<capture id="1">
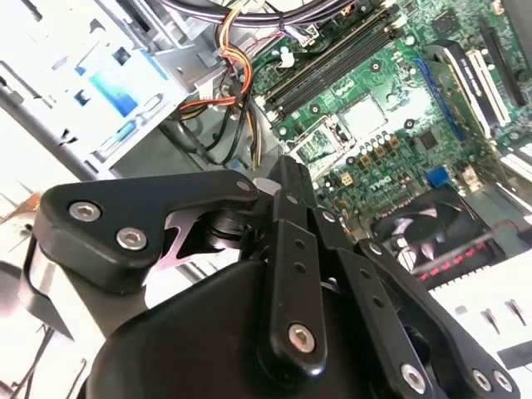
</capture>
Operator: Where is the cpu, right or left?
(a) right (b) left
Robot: a
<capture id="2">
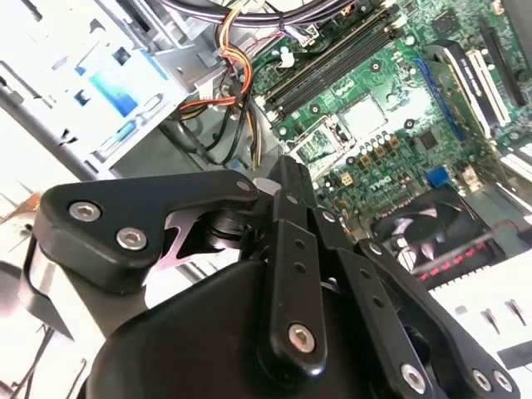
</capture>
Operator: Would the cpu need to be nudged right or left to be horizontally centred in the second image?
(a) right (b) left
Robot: b
